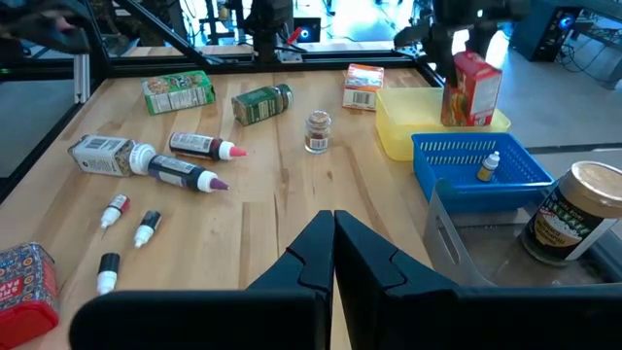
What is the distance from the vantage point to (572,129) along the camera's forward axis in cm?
212.0

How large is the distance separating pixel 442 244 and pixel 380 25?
3624 millimetres

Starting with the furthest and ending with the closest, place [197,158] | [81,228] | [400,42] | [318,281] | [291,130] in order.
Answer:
[291,130]
[197,158]
[400,42]
[81,228]
[318,281]

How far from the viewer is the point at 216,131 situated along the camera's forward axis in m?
0.551

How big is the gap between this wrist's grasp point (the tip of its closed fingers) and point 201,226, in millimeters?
325

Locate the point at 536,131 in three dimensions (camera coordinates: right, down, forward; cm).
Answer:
(153.7, -27.8, 210.5)

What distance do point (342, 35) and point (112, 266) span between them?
328.8cm

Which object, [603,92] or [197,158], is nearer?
[197,158]

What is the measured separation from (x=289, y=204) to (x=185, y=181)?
143 mm

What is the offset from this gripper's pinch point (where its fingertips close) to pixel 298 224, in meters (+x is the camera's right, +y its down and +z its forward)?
(-0.023, 0.046, 0.293)

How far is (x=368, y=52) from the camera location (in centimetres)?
79.1

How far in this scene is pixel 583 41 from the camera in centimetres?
295.6

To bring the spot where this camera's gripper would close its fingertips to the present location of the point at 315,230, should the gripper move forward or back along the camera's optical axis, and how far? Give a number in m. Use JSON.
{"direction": "back", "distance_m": 0.022}

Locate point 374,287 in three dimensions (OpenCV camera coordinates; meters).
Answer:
(0.013, 0.023, 0.063)

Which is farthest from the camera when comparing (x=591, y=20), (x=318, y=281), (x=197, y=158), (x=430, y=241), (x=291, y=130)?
(x=591, y=20)

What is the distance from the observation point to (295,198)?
1.429 ft

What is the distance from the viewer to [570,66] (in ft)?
9.523

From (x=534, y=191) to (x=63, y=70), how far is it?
2.956ft

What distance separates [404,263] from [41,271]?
1.232ft

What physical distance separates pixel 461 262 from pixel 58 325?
15.21 inches

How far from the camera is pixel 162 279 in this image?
0.340 meters

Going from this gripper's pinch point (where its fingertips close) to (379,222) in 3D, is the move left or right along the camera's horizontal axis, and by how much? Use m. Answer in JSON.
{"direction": "right", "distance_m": 0.081}

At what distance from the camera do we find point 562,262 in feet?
1.142

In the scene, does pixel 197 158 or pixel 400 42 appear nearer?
pixel 400 42

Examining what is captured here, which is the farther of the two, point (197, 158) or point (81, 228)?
point (197, 158)

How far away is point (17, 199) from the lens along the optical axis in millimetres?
419

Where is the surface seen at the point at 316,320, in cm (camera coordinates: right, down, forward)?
(0.1, 1.7, 3.6)
